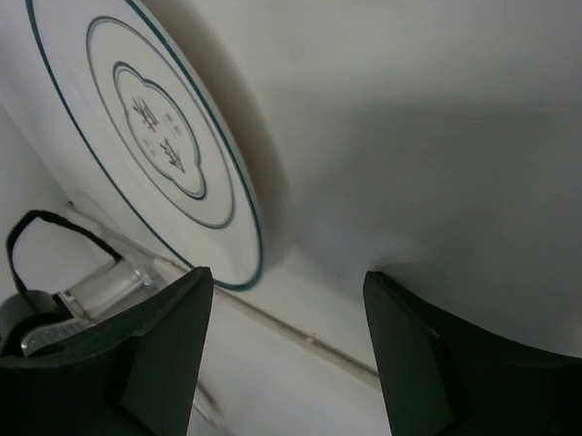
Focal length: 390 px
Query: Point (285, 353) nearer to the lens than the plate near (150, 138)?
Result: no
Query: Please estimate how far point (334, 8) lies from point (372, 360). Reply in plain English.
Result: Measured in 3D, the distance from point (334, 8) to point (372, 360) is 6.0 in.
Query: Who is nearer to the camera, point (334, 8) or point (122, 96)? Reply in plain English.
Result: Between point (334, 8) and point (122, 96), the lens is nearest to point (334, 8).
